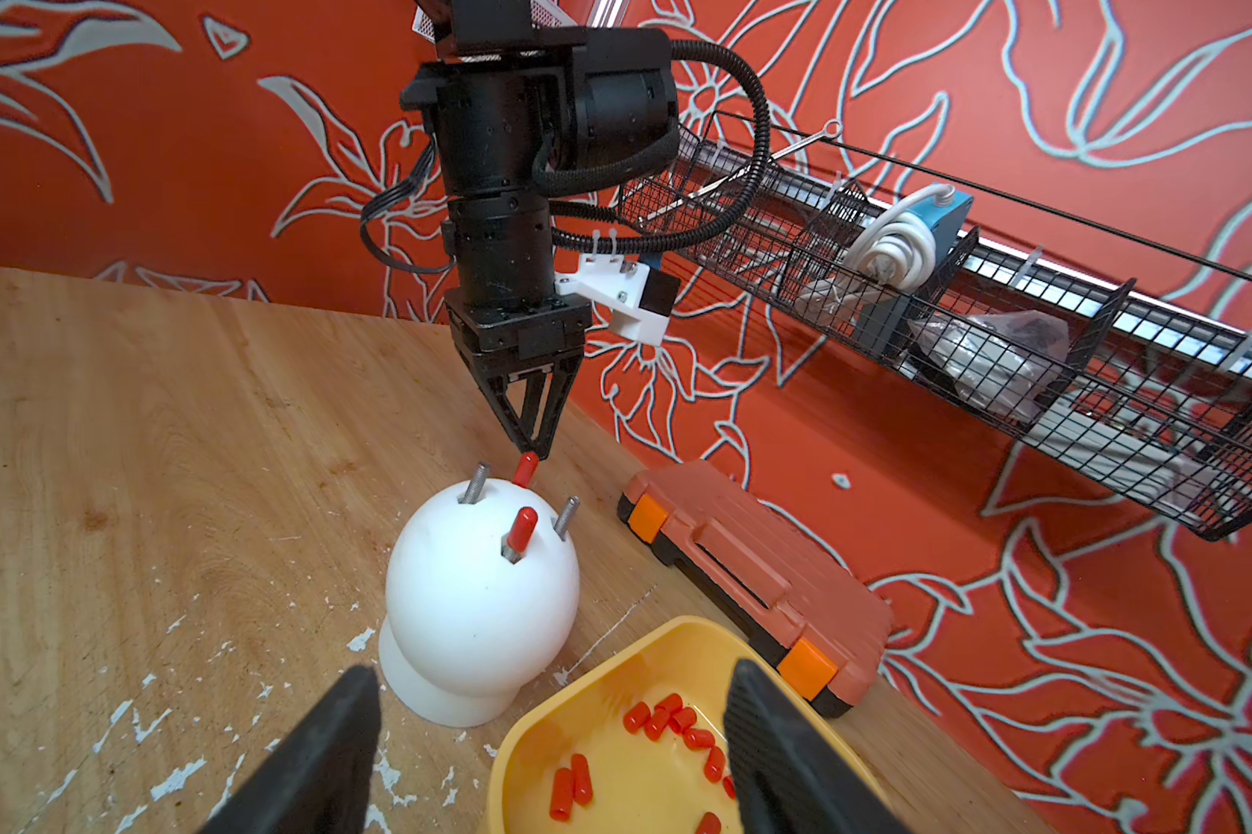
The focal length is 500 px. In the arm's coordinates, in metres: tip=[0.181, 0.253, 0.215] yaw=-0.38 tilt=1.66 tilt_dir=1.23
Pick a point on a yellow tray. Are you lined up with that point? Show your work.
Yellow tray: pixel (655, 794)
Spot straight below the gripper: below the image
Error right in the image ≈ 0.157 m
Error up in the image ≈ 0.143 m
Image right, in the arm's axes = (cos(yaw), sin(yaw)) = (cos(-0.38), sin(-0.38)) = (0.929, -0.371)
Image up, in the arm's axes = (-sin(yaw), cos(yaw)) = (0.371, 0.929)
Move = error right × image right + error up × image up = 0.157 × (0.929, -0.371) + 0.143 × (0.371, 0.929) = (0.199, 0.075) m
New position = tip + move = (0.181, 0.253) + (0.199, 0.075) = (0.380, 0.328) m
Length of the move = √(0.199² + 0.075²) = 0.213 m
Lined up (within 0.02 m)? 0.213 ≥ 0.02, so no
